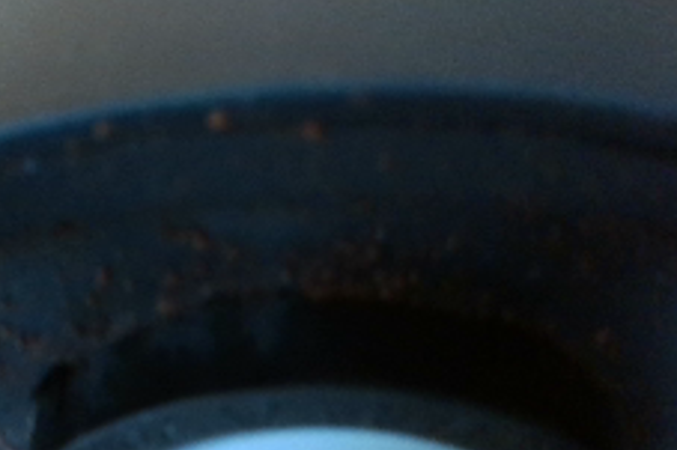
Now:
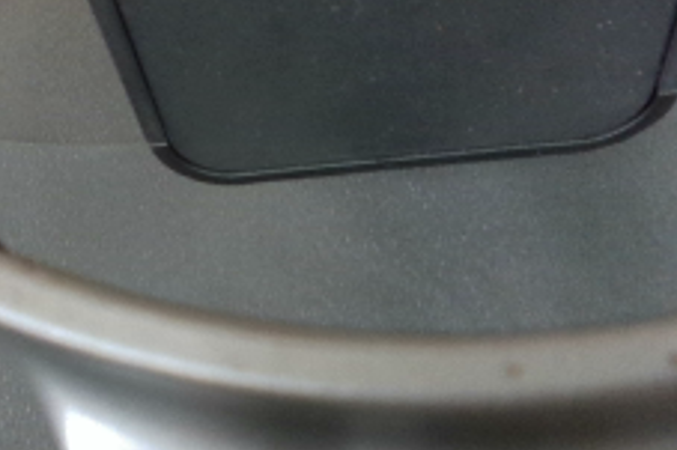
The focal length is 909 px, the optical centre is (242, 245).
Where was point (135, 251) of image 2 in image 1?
out of view
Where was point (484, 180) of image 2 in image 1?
out of view
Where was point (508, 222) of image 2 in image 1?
out of view
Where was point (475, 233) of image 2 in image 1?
out of view
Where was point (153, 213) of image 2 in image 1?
out of view
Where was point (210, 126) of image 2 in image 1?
out of view
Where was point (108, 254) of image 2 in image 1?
out of view
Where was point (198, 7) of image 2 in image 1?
out of view
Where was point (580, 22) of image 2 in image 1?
out of view
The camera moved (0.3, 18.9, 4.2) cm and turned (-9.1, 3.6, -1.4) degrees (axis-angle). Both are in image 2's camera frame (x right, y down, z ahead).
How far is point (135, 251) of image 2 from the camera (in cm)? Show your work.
In image 1: out of view, so can't triangulate
Estimated depth ≈ 34.7 cm
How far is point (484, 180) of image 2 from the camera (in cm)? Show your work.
In image 1: out of view, so can't triangulate
Estimated depth ≈ 33.7 cm
